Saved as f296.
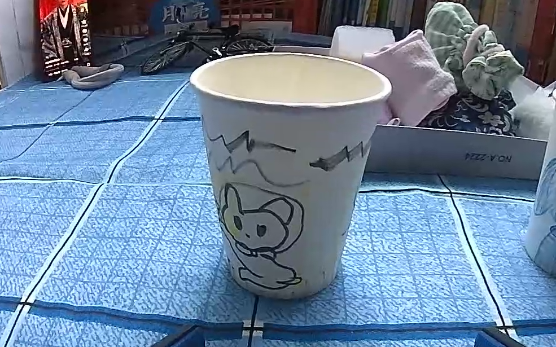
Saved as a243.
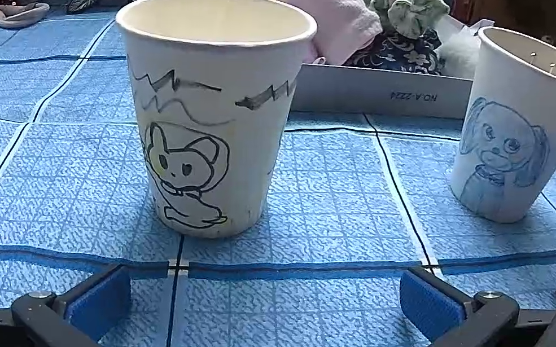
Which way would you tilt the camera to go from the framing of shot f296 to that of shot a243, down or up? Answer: down
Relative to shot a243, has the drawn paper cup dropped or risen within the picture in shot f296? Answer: dropped
